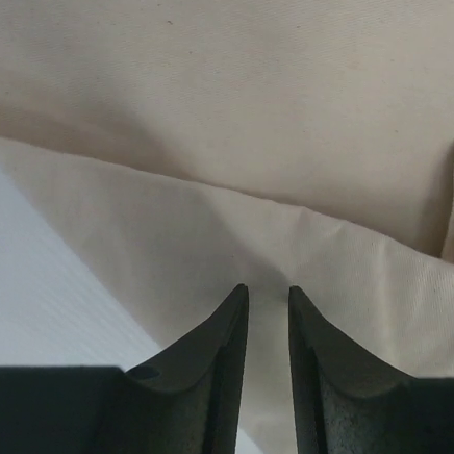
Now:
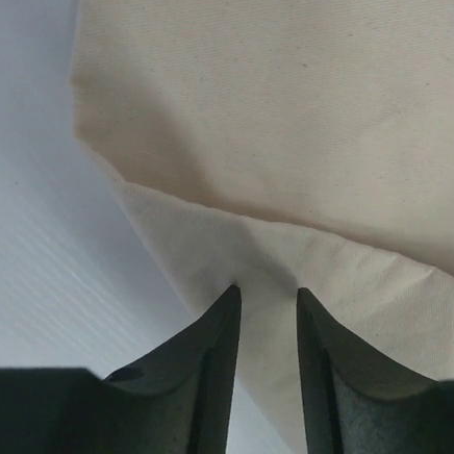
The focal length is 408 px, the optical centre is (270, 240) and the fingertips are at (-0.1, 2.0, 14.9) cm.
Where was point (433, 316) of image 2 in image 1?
[353, 271]
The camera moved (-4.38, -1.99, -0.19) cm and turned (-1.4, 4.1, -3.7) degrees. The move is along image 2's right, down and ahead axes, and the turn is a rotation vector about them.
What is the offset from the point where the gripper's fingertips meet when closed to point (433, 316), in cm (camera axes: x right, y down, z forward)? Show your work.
Match in image 1: (353, 271)
Lens distortion: small
Without the rotation = (353, 271) rotated by (1.4, -4.1, 3.7) degrees = (321, 265)
Parallax in x = 321 - 433 = -112 px
Pixels from centre = 321 - 270 = 51 px
Depth = (focal length * move right - pixels from centre * move ahead) / parallax = (408 * (-4.38) - 51 * (-0.19)) / (-112) = (-1787.04 - (-9.69)) / (-112) = -1777.35 / (-112) = 15.9 cm
Right of the camera = (x - centre x) * depth / focal length = (433 - 270) * 15.9 / 408 = 6.4 cm
Down from the camera = (y - centre y) * depth / focal length = (316 - 240) * 15.9 / 408 = 3.0 cm
From the fingertips = (right, down, depth) - fingertips = (6.4, 3.0, 15.9) - (-0.1, 2.0, 14.9) = (6.5, 1.0, 1.0) cm
Between the fingers? no
